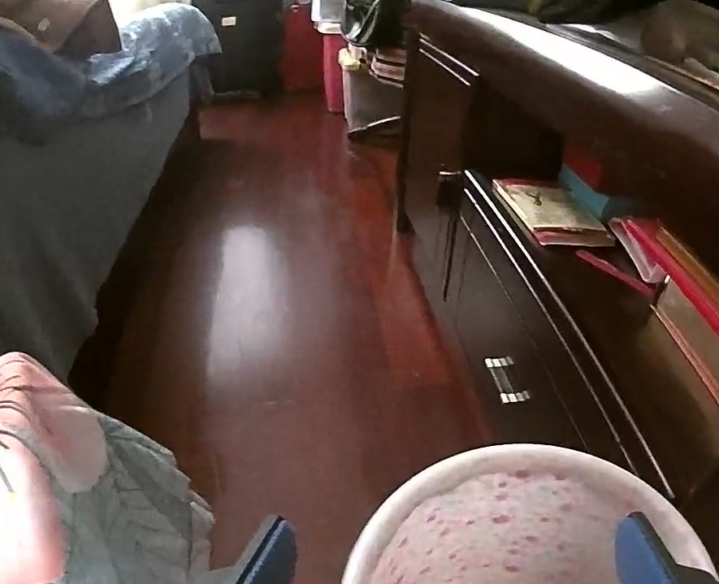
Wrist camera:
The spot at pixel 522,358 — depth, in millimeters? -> around 599 millimeters
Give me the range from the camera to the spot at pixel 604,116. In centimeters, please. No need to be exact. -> around 38 centimeters
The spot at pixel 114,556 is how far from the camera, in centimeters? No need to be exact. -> around 23 centimeters
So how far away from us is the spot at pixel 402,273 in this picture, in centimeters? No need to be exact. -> around 123 centimeters
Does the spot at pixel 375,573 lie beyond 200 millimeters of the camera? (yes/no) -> yes
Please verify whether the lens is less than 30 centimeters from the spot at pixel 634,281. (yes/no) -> no
